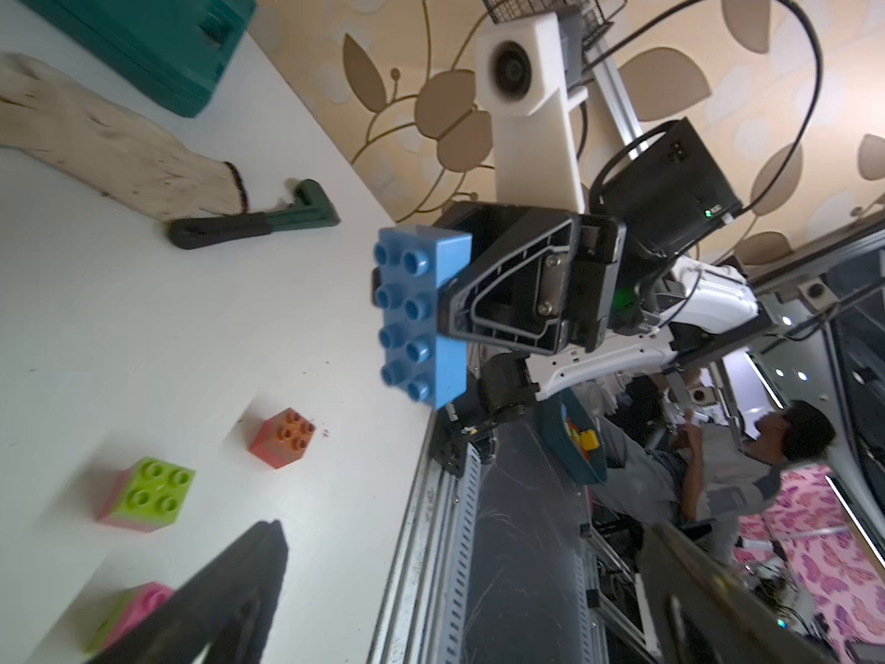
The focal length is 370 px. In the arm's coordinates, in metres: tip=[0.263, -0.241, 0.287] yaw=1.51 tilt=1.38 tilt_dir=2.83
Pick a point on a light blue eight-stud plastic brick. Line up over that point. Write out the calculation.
Light blue eight-stud plastic brick: pixel (422, 317)
Where the gripper would land: (98, 646)
Error right in the picture ≈ -0.013 m (as if seen from straight overhead; perspective puts the point's pixel right of the landing spot)
Error up in the picture ≈ 0.073 m
Picture right, in the arm's axes = (cos(yaw), sin(yaw)) = (cos(1.51), sin(1.51)) = (0.061, 0.998)
Picture up, in the arm's axes = (-sin(yaw), cos(yaw)) = (-0.998, 0.061)
Move = error right × picture right + error up × picture up = -0.013 × (0.061, 0.998) + 0.073 × (-0.998, 0.061) = (-0.074, -0.009) m
Target = tip + move = (0.263, -0.241) + (-0.074, -0.009) = (0.189, -0.250) m
Length of the move = √((-0.074)² + (-0.009)²) = 0.075 m
Already lined up (within 0.02 m)? 0.075 ≥ 0.02, so no
